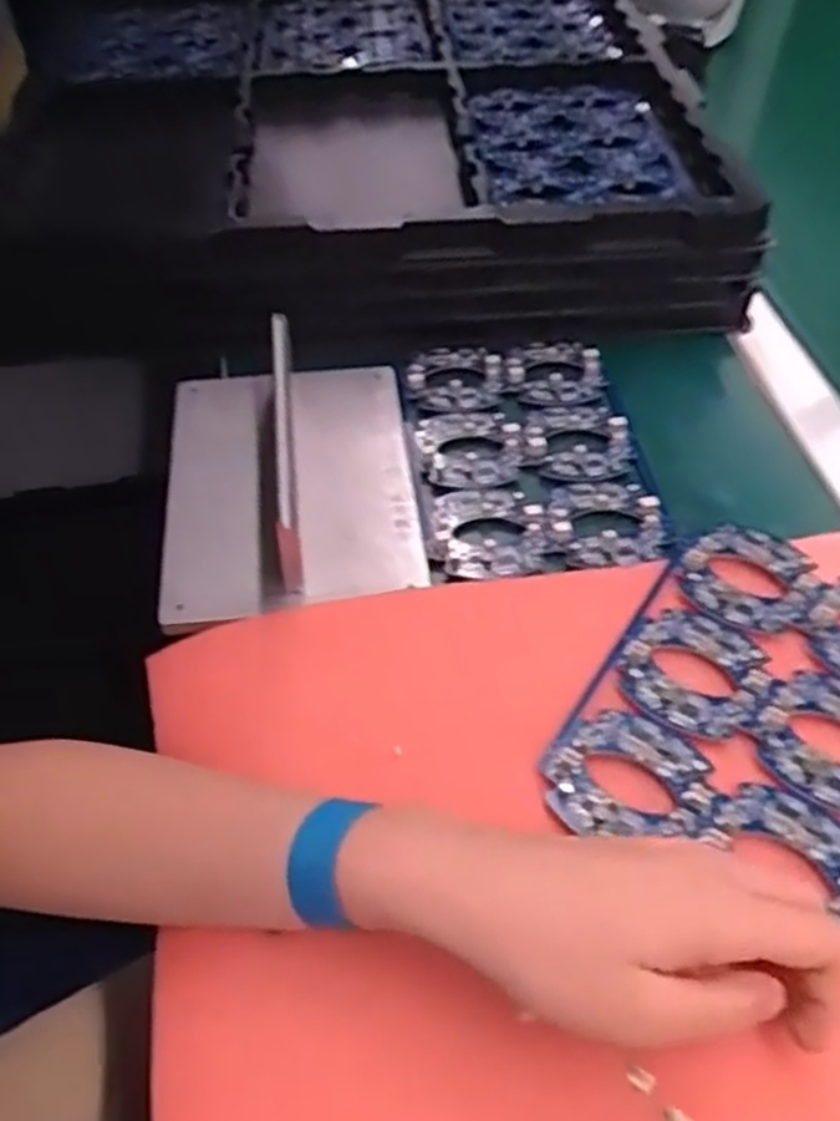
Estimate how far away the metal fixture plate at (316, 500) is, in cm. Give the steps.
Edge pixels: (276, 315), (276, 609)
Actual size ≈ 16.7 cm
Apparent size = 609 − 315 = 294 px
Focal length ≈ 910 px
Depth = focal length × actual size ÷ apparent size = 910 × 16.7 ÷ 294 = 51.7 cm
